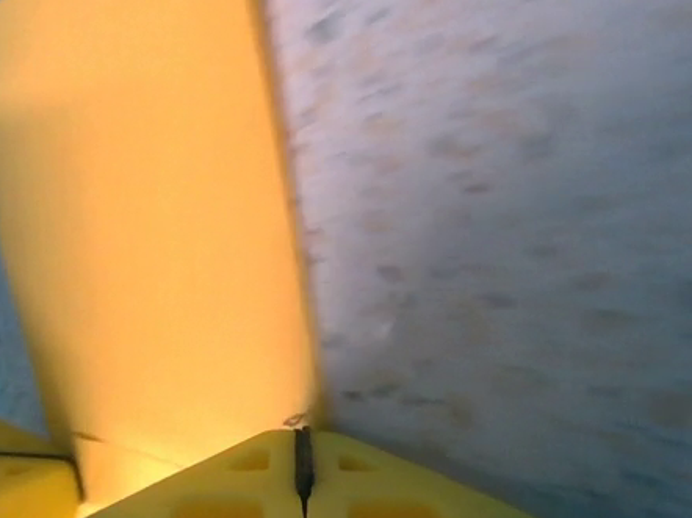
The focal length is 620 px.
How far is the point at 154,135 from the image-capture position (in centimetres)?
10.3

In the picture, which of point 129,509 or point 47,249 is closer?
point 129,509

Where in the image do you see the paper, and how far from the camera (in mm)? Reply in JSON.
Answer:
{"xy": [140, 201], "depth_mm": 109}

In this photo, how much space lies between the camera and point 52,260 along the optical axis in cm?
13.4

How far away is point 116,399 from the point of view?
129mm

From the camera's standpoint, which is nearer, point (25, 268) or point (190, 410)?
point (190, 410)

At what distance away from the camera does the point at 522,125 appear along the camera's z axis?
67 mm

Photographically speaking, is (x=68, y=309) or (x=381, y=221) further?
(x=68, y=309)

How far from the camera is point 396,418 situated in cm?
8.6

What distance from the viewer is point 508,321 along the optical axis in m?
0.073

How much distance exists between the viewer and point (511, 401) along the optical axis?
2.96 inches

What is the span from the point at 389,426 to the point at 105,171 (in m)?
0.071

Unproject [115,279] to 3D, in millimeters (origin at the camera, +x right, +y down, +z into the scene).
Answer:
(-46, 4, 119)

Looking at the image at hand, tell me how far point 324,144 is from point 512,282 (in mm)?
31

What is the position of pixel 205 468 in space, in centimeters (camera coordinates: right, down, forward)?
(-1.8, 2.6, 7.7)

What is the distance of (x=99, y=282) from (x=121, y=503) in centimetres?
6.6

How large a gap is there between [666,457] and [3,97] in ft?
0.467

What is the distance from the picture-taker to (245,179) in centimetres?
9.3
